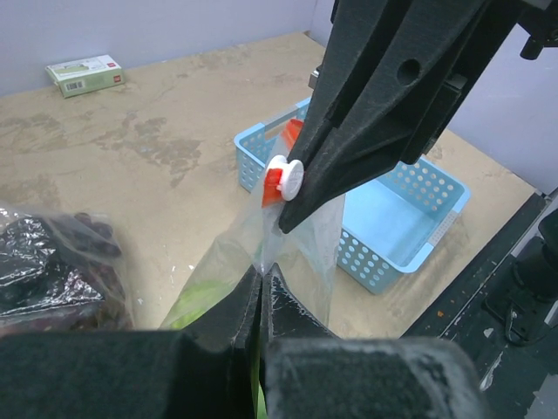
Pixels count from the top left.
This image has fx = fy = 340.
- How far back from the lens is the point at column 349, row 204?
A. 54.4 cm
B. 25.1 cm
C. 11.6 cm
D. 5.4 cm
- A.
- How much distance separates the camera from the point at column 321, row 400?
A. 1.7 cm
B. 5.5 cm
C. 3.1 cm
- C.
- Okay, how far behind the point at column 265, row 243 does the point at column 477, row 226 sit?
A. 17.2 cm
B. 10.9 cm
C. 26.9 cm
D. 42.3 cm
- D.
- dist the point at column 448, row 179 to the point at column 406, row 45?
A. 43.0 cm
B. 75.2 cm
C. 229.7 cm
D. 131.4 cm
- A.
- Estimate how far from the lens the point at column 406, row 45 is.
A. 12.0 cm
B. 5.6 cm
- A.
